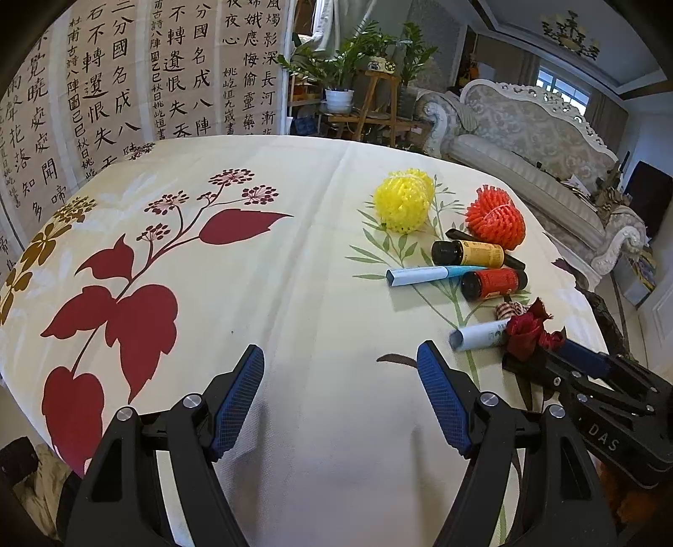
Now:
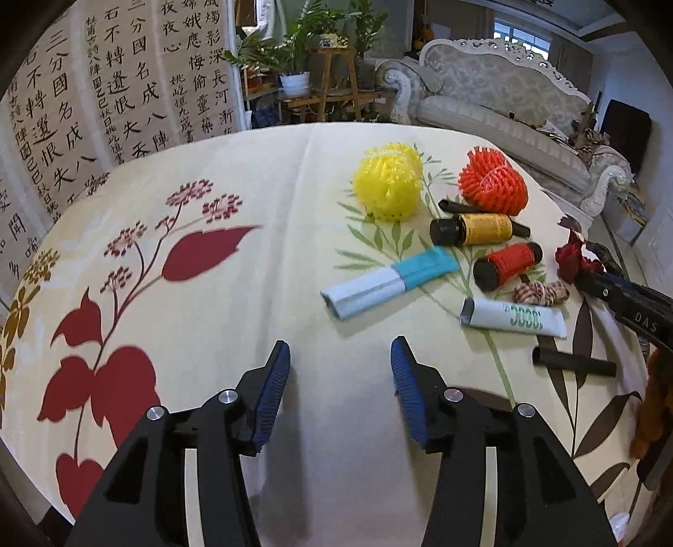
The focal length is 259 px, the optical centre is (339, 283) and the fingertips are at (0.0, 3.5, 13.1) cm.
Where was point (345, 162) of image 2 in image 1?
[371, 180]
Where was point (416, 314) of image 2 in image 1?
[404, 304]
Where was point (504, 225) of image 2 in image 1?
[497, 255]
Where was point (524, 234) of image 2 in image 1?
[518, 267]
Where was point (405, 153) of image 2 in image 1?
[422, 179]
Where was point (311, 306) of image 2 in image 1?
[321, 285]
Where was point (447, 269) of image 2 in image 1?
[438, 277]
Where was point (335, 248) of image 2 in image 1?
[350, 244]
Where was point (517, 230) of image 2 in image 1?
[512, 262]
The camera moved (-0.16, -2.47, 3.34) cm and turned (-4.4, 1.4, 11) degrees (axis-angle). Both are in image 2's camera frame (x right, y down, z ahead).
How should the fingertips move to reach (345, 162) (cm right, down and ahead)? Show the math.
Match in image 1: (371, 180)
Lens distortion: small
With the camera's turn undone = (371, 180) rotated by (4.4, -1.4, -11) degrees = (343, 153)
Disparity in y = 153 − 162 = -9 px, too small to triangulate
Estimated depth ≈ 26.7 cm
Right of the camera ≈ 0.6 cm
Down from the camera ≈ -13.5 cm
From the fingertips = (right, down, depth) − fingertips = (0.6, -13.5, 26.7) − (0.0, 3.5, 13.1) = (0.6, -17.0, 13.6) cm
Between the fingers? no
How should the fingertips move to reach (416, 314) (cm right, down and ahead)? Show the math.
Match in image 1: (404, 304)
Lens distortion: small
With the camera's turn undone = (404, 304) rotated by (4.4, -1.4, -11) degrees = (398, 272)
Disparity in y = 272 − 314 = -42 px
Pixels from centre = 272 − 283 = -11 px
Depth = (focal length × move down − pixels from centre × move ahead) / disparity = (259 × (-2.47) − (-11) × 3.34) / (-42) = (-639.73 − (-36.74)) / (-42) = -602.99 / (-42) = 14.4 cm
Right of the camera = (x − centre x) × depth / focal length = (416 − 339) × 14.4 / 259 = 4.3 cm
Down from the camera = (y − centre y) × depth / focal length = (314 − 283) × 14.4 / 259 = 1.7 cm
From the fingertips = (right, down, depth) − fingertips = (4.3, 1.7, 14.4) − (0.0, 3.5, 13.1) = (4.3, -1.8, 1.3) cm
Between the fingers? no
